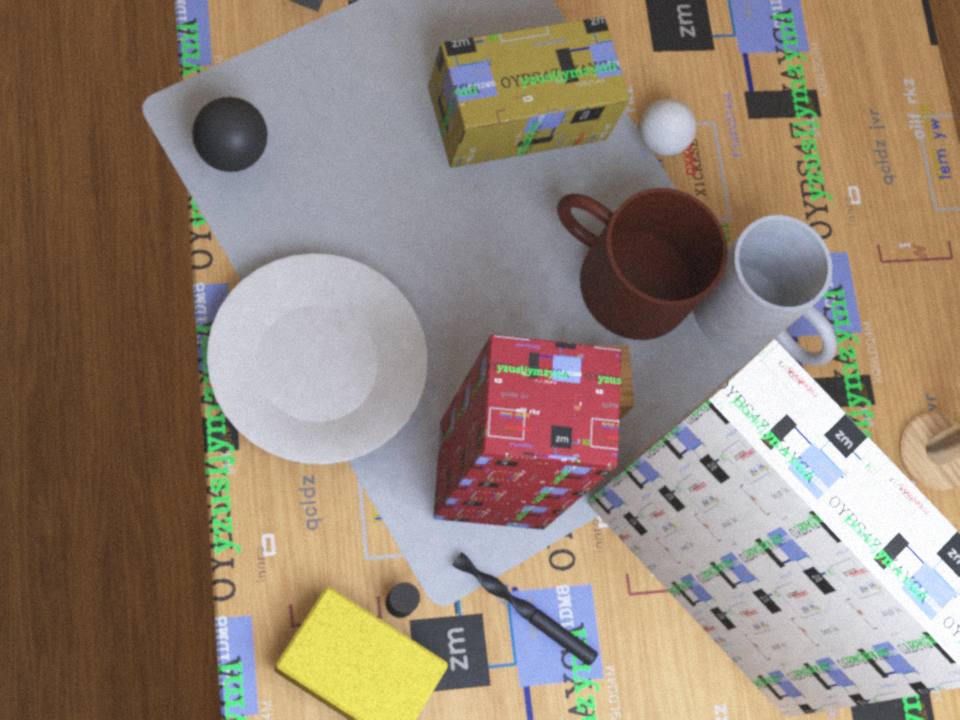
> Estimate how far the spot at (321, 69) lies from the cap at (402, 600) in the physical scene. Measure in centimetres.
The distance is about 39.4 centimetres.
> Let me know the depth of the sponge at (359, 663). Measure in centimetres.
The camera is 96.9 centimetres from the sponge at (359, 663).
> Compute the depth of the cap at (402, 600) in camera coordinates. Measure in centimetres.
Maybe 99.2 centimetres.
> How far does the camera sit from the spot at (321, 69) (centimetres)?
Roughly 111.9 centimetres.
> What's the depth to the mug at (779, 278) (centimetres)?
I'd estimate 111.2 centimetres.
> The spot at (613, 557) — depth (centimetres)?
About 105.2 centimetres.
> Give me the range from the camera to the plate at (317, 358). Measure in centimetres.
It's about 105.2 centimetres away.
